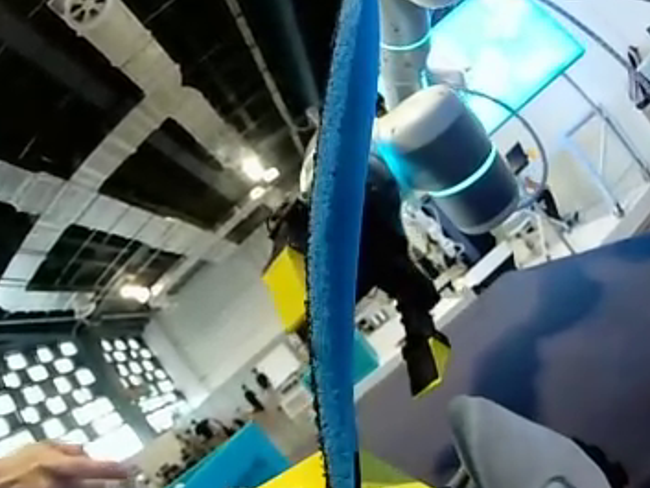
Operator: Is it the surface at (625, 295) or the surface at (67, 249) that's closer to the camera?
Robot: the surface at (625, 295)
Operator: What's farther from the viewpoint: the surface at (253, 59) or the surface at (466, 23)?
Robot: the surface at (253, 59)
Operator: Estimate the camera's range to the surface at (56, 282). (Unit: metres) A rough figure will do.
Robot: 6.7 m
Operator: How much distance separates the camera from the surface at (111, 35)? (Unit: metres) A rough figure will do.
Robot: 4.2 m
